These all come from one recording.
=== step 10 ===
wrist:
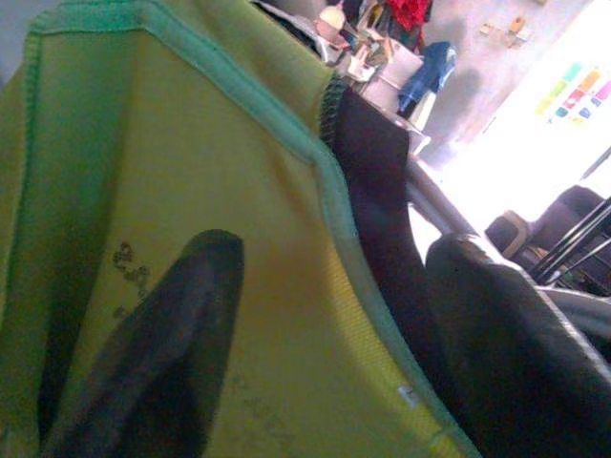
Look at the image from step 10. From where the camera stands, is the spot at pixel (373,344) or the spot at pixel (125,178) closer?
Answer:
The spot at pixel (373,344).
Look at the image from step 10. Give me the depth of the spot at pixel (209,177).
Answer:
0.121 m.
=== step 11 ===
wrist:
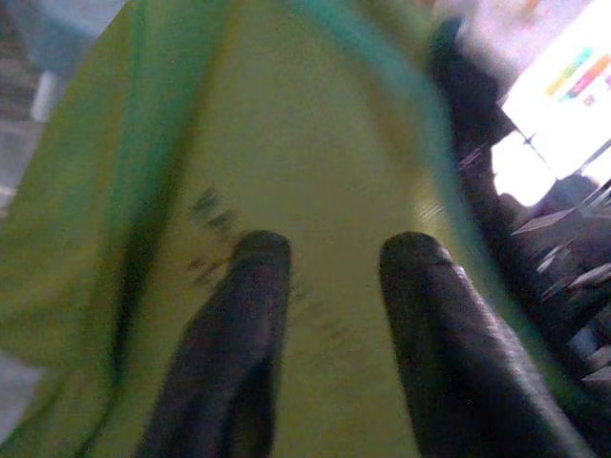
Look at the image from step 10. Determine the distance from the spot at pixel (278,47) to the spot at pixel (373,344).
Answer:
0.087 m.
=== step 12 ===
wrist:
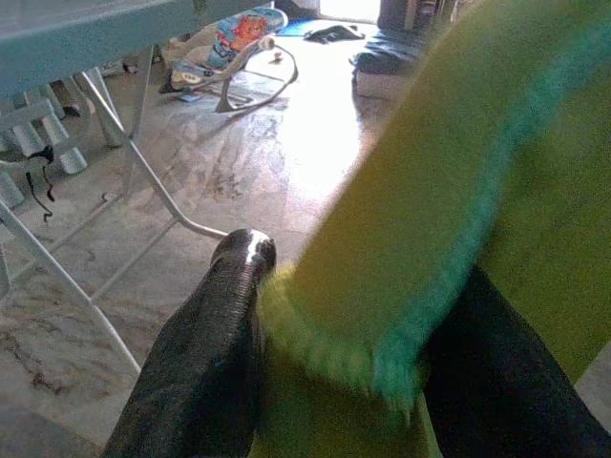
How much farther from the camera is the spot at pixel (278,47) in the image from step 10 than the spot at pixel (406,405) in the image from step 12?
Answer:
0.041 m.
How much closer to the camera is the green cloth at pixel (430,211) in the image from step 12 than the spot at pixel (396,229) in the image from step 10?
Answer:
0.047 m.
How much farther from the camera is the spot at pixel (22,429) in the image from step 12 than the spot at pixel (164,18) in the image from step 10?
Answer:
0.689 m.
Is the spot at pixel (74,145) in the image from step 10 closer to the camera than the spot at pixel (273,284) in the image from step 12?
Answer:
No.
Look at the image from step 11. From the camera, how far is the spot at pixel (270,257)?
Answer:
0.072 m.
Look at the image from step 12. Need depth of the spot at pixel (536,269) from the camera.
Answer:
0.088 m.
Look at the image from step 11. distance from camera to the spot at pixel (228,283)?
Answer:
0.065 m.
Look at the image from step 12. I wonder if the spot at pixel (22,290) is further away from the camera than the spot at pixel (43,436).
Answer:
Yes.
